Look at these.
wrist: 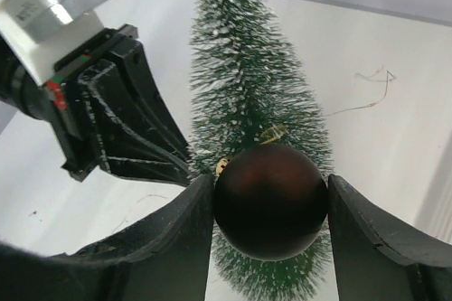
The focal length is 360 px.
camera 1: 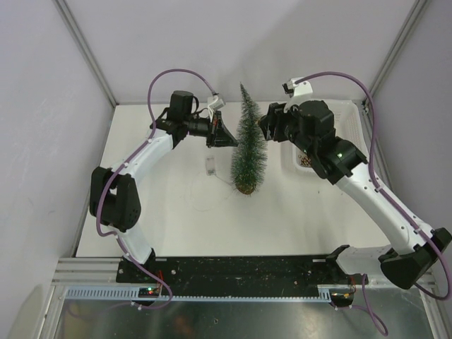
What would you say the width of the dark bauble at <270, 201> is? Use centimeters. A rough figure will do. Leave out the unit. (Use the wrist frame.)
4
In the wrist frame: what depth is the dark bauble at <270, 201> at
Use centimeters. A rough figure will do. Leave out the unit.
13
